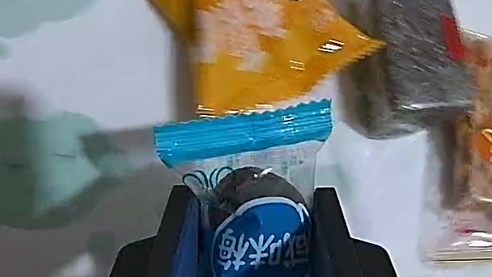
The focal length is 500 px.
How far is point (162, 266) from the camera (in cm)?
8.4
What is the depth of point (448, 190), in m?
0.183
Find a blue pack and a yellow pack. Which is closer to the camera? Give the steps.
Blue pack: at (250, 166), depth ≈ 11.7 cm
Yellow pack: at (268, 38), depth ≈ 17.6 cm
Compare the depths: 11.7 < 17.6
Closer to the camera: blue pack
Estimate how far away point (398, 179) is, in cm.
18.3
